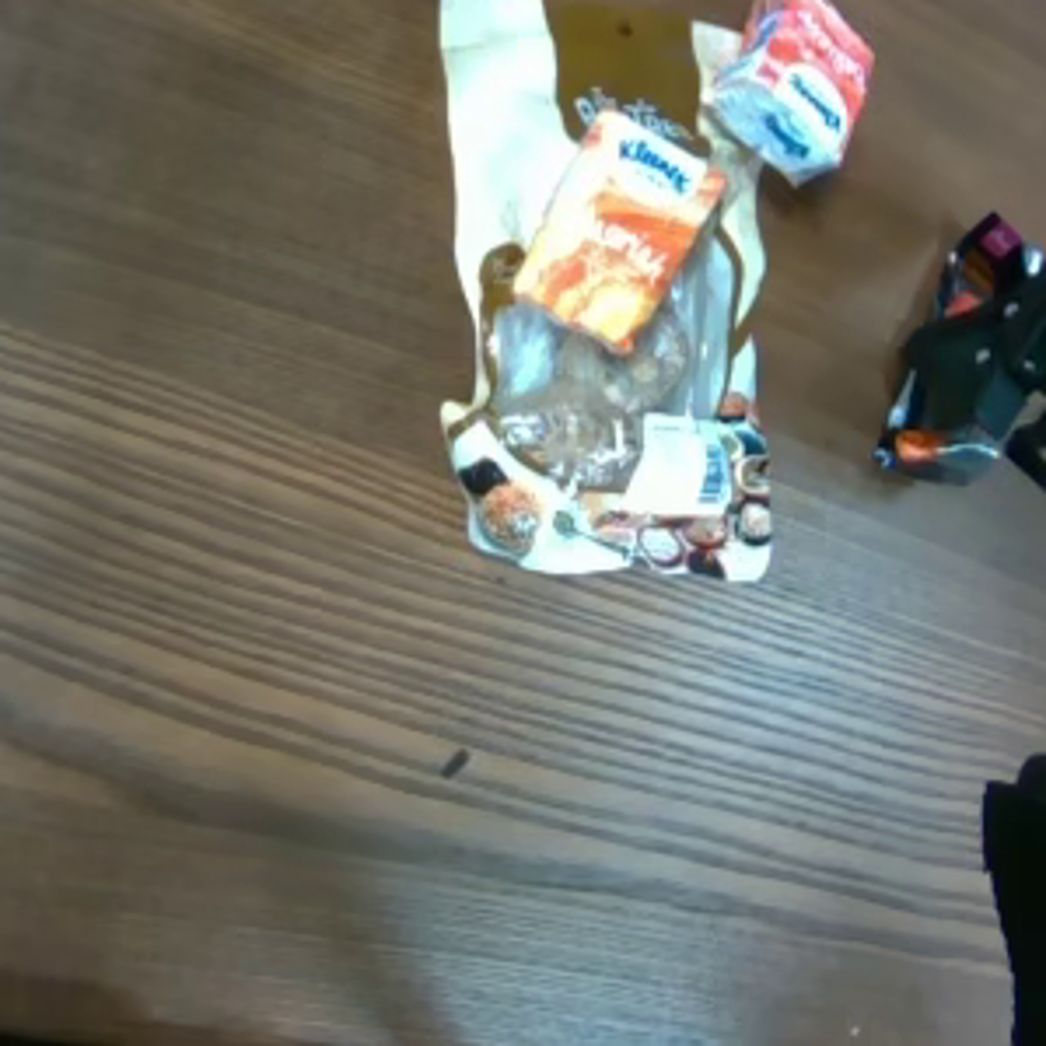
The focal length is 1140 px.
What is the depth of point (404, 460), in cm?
43.5
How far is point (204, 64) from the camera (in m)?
0.41
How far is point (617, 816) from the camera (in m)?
0.47
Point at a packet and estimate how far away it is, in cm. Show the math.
Pixel: (610, 449)
Edges: (606, 8), (606, 568)
Apparent size = 568 - 8 = 560 px
True size ≈ 22.4 cm
Depth = focal length * true size / apparent size = 1140 * 22.4 / 560 = 45.6 cm
